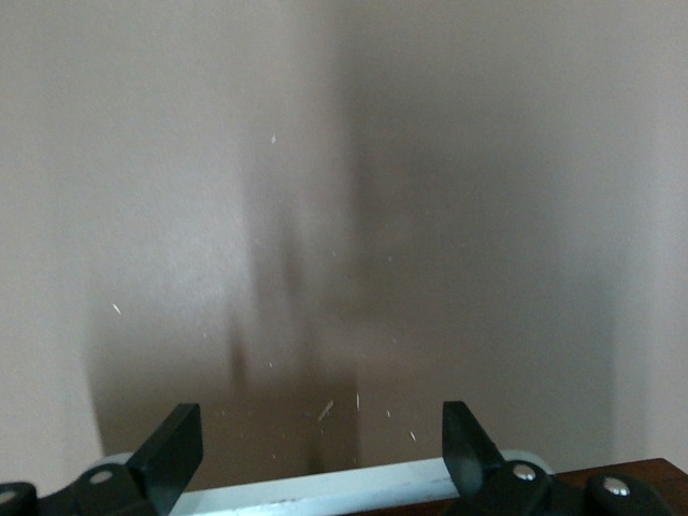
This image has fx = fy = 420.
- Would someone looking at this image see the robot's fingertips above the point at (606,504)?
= yes
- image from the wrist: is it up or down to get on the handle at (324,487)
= down
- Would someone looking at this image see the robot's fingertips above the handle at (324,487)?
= yes
